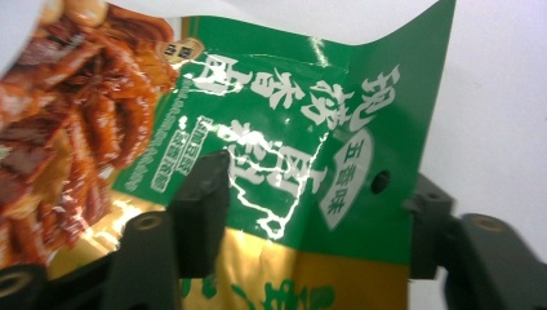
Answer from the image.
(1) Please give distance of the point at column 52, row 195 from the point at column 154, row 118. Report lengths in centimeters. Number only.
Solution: 5.3
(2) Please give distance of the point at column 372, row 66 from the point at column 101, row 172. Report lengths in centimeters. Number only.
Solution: 12.9
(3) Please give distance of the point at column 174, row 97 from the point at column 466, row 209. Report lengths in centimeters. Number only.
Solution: 14.4
